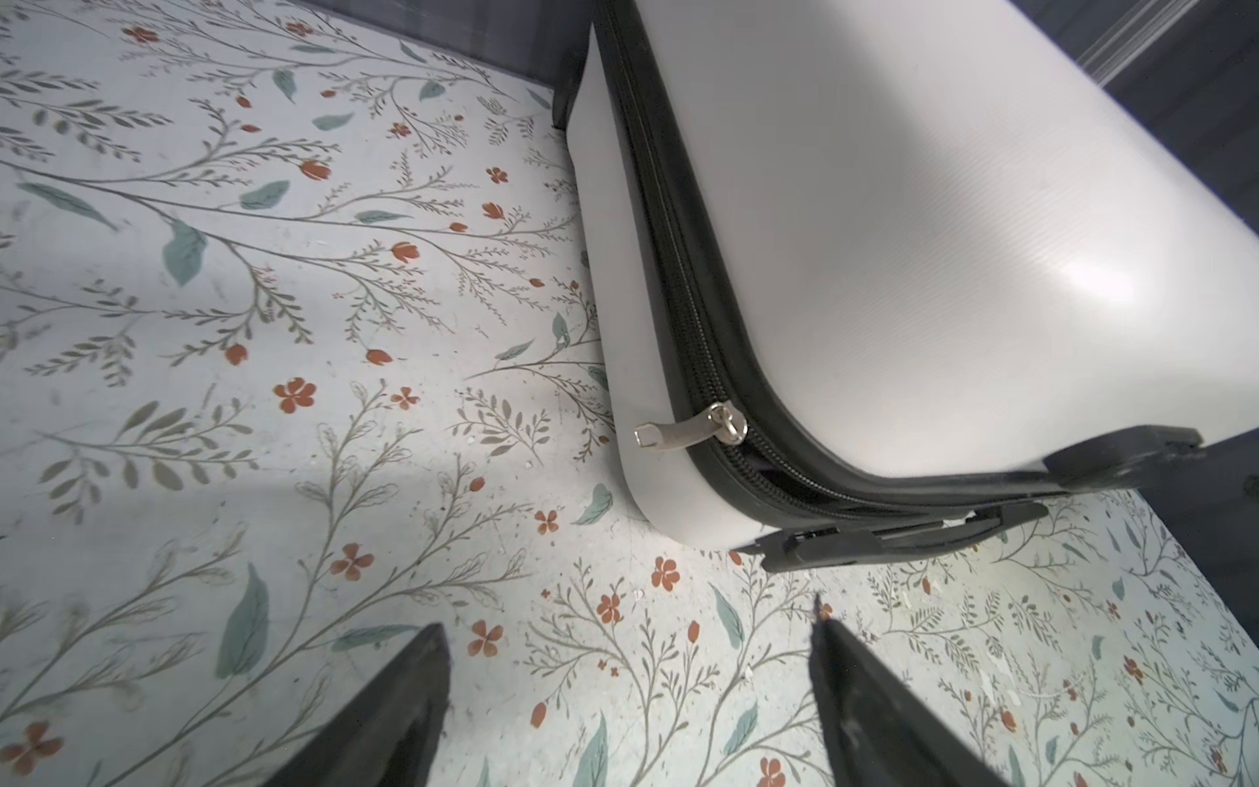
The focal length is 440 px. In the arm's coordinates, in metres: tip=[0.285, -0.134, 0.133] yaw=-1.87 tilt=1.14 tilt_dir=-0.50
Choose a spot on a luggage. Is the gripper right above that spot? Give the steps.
Luggage: pixel (924, 288)
Going straight down, the gripper lands at: (514, 696)
Error right in the picture ≈ 0.055 m
Error up in the picture ≈ 0.067 m
Picture right, in the arm's axes = (cos(yaw), sin(yaw)) = (cos(-1.87), sin(-1.87)) = (-0.295, -0.956)
Picture up, in the arm's axes = (-sin(yaw), cos(yaw)) = (0.956, -0.295)
Move = error right × picture right + error up × picture up = 0.055 × (-0.295, -0.956) + 0.067 × (0.956, -0.295) = (0.048, -0.072) m
Target = tip + move = (0.285, -0.134) + (0.048, -0.072) = (0.333, -0.206) m
Distance to move = √(0.048² + (-0.072)²) = 0.087 m
Lined up (within 0.02 m)? 0.087 ≥ 0.02, so no
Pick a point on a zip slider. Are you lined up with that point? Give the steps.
Zip slider: pixel (719, 422)
Going straight down, the gripper lands at: (514, 696)
Error right in the picture ≈ 0.039 m
Error up in the picture ≈ 0.068 m
Picture right, in the arm's axes = (cos(yaw), sin(yaw)) = (cos(-1.87), sin(-1.87)) = (-0.295, -0.956)
Picture up, in the arm's axes = (-sin(yaw), cos(yaw)) = (0.956, -0.295)
Move = error right × picture right + error up × picture up = 0.039 × (-0.295, -0.956) + 0.068 × (0.956, -0.295) = (0.054, -0.057) m
Target = tip + move = (0.285, -0.134) + (0.054, -0.057) = (0.339, -0.191) m
Distance to move = √(0.054² + (-0.057)²) = 0.079 m
Lined up (within 0.02 m)? 0.079 ≥ 0.02, so no
